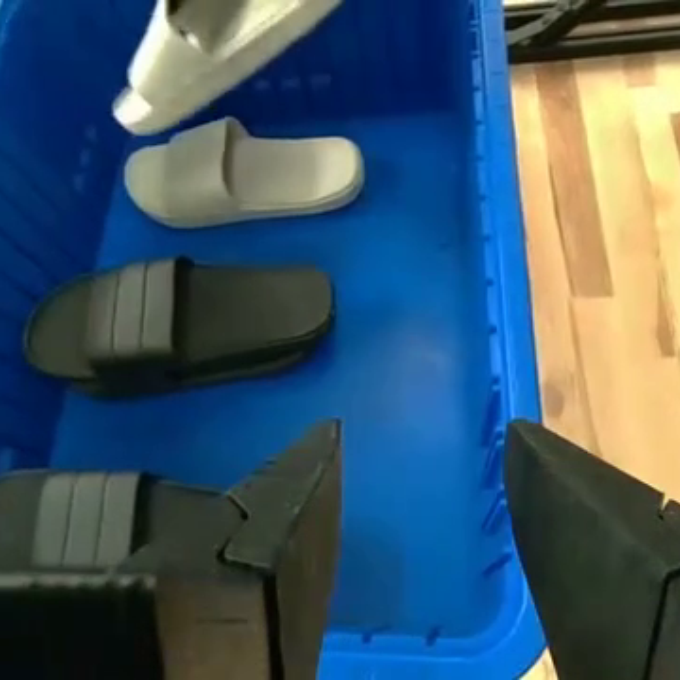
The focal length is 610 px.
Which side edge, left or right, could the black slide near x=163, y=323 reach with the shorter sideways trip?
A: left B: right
A

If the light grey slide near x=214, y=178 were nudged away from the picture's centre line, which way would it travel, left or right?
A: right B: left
B

